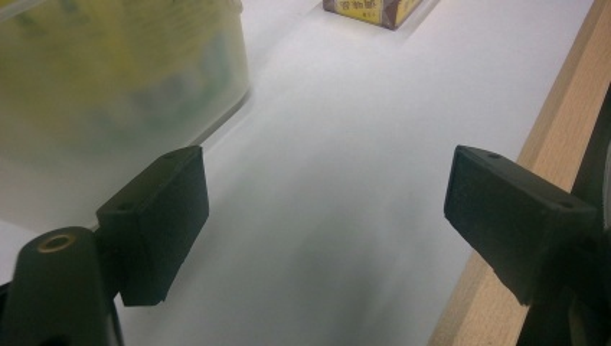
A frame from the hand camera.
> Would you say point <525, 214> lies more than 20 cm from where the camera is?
no
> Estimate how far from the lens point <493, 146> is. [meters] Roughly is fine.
0.16 m
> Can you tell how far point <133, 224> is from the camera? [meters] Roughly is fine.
0.07 m
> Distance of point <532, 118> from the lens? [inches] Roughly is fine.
6 in
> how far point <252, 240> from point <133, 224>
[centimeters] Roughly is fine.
7 cm
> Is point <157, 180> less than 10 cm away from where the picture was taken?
yes
